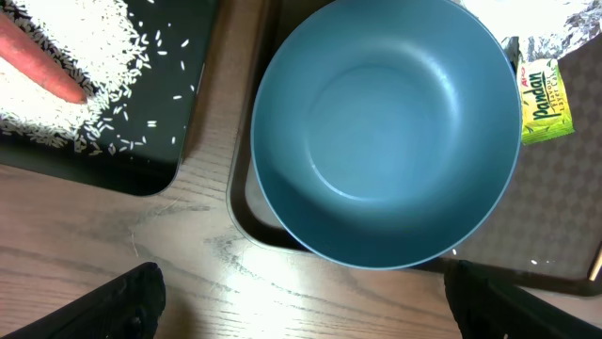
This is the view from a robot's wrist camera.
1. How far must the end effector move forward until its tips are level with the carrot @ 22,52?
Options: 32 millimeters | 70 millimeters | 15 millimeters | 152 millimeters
152 millimeters
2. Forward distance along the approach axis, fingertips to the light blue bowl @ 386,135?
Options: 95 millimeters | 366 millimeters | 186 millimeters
186 millimeters
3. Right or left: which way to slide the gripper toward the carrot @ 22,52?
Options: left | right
left
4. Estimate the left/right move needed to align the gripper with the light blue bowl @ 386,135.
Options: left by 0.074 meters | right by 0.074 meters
right by 0.074 meters
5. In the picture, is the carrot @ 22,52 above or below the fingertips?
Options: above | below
above
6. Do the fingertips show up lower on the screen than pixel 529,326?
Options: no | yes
no
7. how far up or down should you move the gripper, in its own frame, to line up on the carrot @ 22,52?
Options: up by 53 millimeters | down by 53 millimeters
up by 53 millimeters
